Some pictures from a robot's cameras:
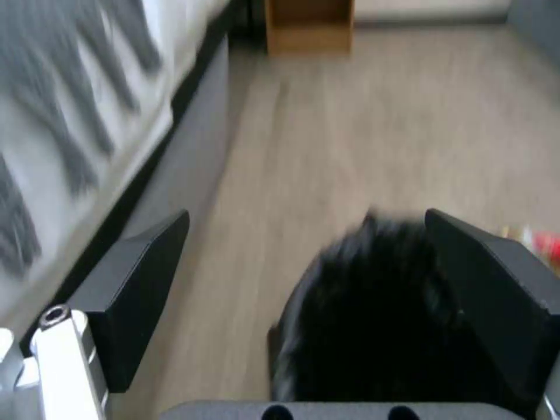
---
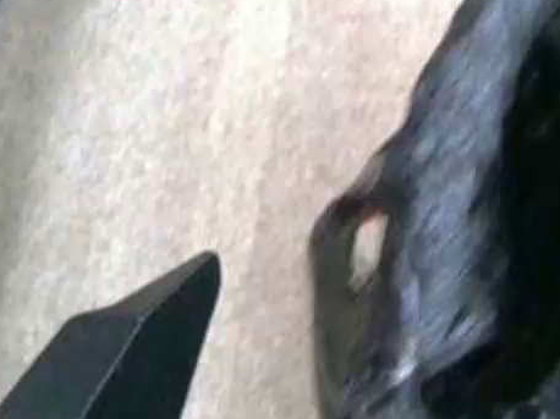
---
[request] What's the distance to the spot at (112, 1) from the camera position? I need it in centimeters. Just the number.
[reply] 46.6
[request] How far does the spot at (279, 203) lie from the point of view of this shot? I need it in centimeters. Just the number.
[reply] 39.7
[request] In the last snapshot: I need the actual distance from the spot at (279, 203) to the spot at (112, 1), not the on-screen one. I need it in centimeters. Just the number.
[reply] 17.3
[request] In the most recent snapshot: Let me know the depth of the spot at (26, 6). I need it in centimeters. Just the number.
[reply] 47.1
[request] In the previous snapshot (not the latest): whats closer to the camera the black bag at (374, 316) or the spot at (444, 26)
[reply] black bag at (374, 316)
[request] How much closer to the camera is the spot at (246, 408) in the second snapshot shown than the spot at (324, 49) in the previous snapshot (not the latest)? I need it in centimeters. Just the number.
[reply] 101.8
